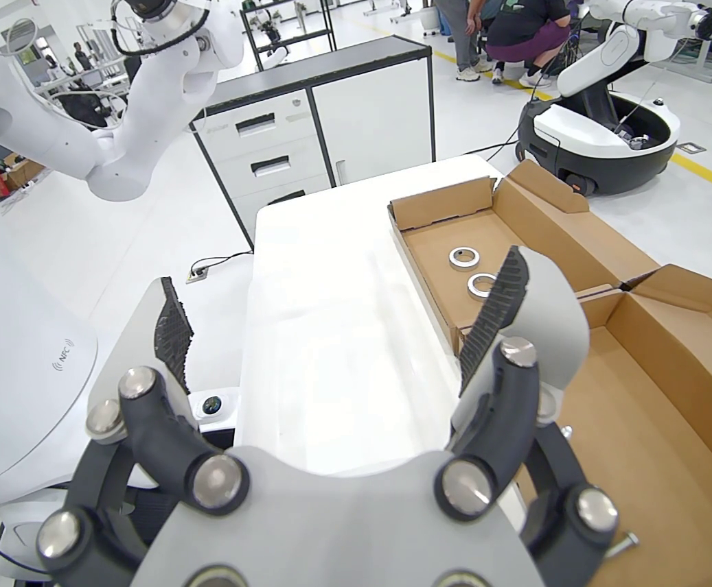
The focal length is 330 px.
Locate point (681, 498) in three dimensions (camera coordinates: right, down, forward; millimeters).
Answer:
(310, 197, 312)

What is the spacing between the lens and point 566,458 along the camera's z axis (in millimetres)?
74

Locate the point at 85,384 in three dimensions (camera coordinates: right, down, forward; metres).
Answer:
(-0.303, 0.102, 0.364)

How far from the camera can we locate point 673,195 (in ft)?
5.074

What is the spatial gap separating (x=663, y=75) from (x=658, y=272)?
360.1cm

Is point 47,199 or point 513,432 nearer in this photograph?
point 513,432

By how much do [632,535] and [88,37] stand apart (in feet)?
23.780

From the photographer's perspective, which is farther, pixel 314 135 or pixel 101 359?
pixel 314 135

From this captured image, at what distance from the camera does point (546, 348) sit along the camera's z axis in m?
0.081

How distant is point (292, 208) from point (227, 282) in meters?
0.944

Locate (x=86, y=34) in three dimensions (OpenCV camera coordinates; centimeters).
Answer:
(-417.6, -396.0, 434.0)

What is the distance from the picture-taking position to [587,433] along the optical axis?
370 millimetres

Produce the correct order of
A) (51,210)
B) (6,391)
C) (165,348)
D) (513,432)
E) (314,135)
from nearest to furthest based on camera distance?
(513,432), (165,348), (6,391), (314,135), (51,210)

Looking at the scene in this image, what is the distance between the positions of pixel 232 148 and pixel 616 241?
1.023 metres

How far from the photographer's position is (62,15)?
4.361 metres

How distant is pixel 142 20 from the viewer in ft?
1.103

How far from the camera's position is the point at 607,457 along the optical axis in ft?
1.149

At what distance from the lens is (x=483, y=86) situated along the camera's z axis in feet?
10.082

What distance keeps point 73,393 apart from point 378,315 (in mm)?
390

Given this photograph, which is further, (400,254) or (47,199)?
(47,199)

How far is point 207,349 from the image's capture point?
1.373 meters

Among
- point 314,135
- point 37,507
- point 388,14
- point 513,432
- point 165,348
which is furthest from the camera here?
point 388,14

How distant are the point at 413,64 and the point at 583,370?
89.9 centimetres
